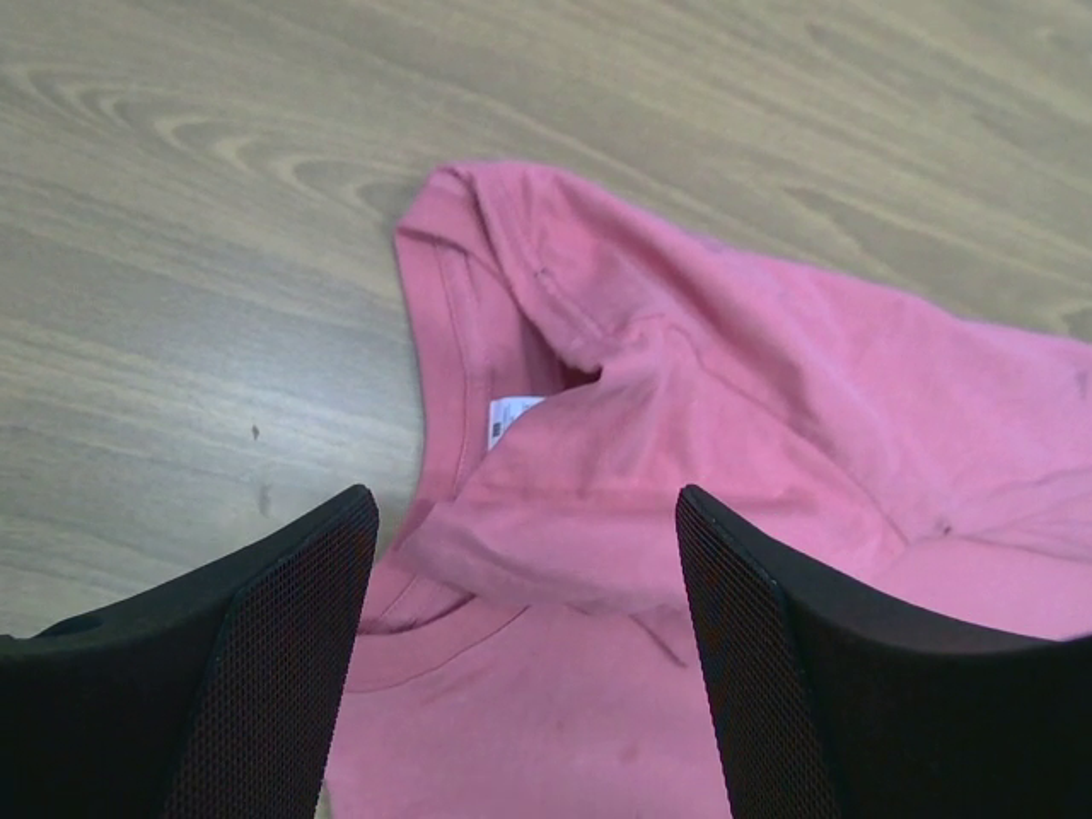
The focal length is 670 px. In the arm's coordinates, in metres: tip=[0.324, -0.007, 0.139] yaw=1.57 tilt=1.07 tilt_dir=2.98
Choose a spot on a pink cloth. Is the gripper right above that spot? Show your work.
Pink cloth: pixel (900, 439)
Going straight down, the gripper lands at: (449, 505)
Gap right in the picture ≈ 0.223 m
Gap up in the picture ≈ 0.033 m
Picture right, in the arm's axes = (cos(yaw), sin(yaw)) = (cos(1.57), sin(1.57)) = (0.001, 1.000)
Picture up, in the arm's axes = (-sin(yaw), cos(yaw)) = (-1.000, 0.001)
Move = gap right × picture right + gap up × picture up = 0.223 × (0.001, 1.000) + 0.033 × (-1.000, 0.001) = (-0.033, 0.223) m
New position = tip + move = (0.324, -0.007) + (-0.033, 0.223) = (0.291, 0.216) m
Length of the move = √((-0.033)² + 0.223²) = 0.225 m
Lined up (within 0.02 m)? 0.225 ≥ 0.02, so no
